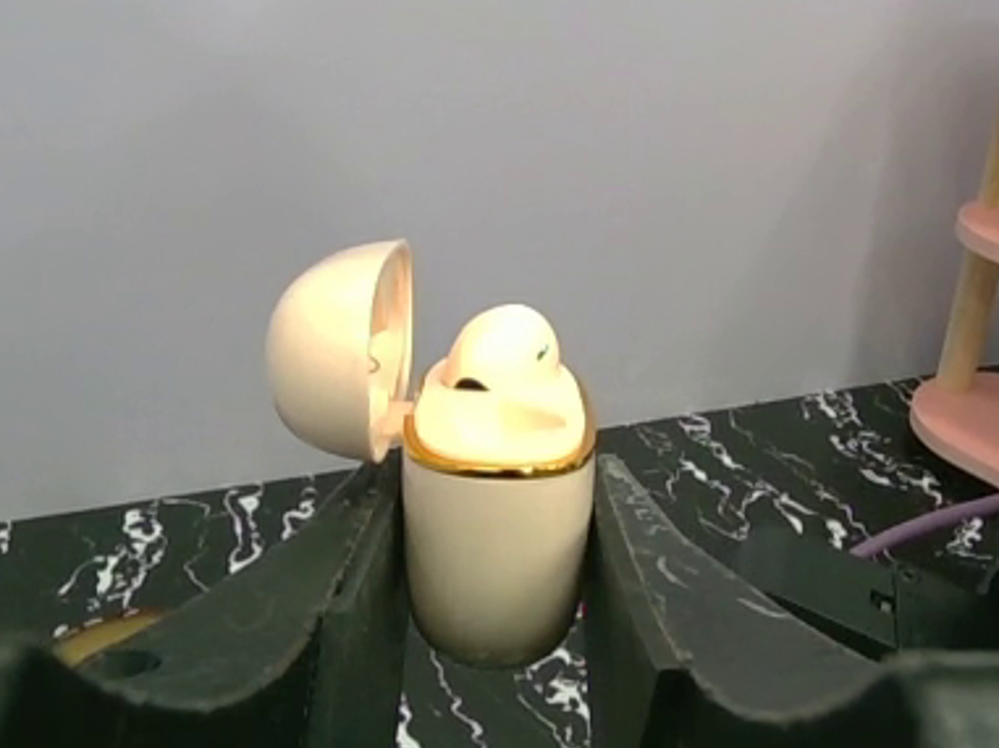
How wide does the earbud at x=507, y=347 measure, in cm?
1.2 centimetres
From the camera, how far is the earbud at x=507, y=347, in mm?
119 millimetres
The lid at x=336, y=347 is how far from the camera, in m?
0.111 metres
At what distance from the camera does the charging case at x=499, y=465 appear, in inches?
4.3 inches
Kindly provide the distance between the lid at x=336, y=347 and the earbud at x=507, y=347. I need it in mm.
20 millimetres
